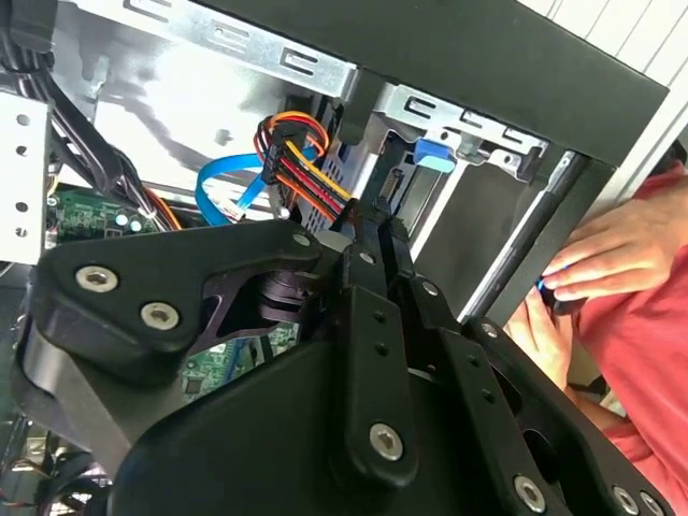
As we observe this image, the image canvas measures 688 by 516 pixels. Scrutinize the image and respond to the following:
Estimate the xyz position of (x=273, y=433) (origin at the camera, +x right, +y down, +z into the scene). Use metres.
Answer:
(-0.010, 0.027, 0.064)

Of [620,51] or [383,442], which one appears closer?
[383,442]

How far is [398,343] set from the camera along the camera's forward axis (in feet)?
0.283

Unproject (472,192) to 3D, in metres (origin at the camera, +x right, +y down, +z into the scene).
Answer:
(0.080, -0.039, 0.261)

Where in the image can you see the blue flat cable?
(231, 173)

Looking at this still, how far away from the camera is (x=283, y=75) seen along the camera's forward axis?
0.136 m

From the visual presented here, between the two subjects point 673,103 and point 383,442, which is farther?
point 673,103

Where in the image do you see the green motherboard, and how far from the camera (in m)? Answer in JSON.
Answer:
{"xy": [91, 215], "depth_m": 0.297}

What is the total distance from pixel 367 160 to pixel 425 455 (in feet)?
0.447

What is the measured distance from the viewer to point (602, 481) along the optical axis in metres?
0.078

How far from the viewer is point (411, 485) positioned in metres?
0.065

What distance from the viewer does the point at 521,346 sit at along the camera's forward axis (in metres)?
0.496

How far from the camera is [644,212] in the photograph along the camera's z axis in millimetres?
441

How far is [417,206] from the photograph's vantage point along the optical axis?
0.655 feet

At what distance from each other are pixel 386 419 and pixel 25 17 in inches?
5.23

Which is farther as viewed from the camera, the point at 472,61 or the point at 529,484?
the point at 472,61

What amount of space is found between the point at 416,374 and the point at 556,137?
0.131 meters

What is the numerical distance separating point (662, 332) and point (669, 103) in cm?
34.2

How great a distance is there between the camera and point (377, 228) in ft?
0.487
